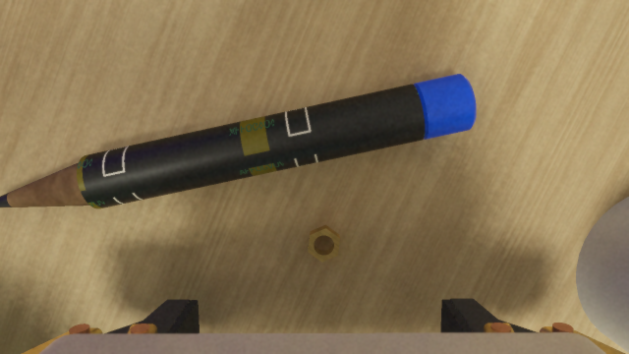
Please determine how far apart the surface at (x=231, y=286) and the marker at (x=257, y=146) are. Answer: 5.2 centimeters
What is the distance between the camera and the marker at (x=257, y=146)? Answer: 11.8 centimeters
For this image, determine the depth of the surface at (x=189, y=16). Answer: 13.0 centimeters
